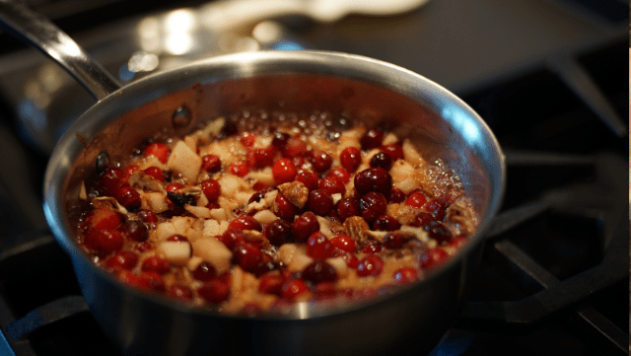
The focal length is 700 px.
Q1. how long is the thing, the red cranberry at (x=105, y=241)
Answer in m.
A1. 0.016 m

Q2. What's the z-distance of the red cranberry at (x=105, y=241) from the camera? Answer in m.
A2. 0.288 m

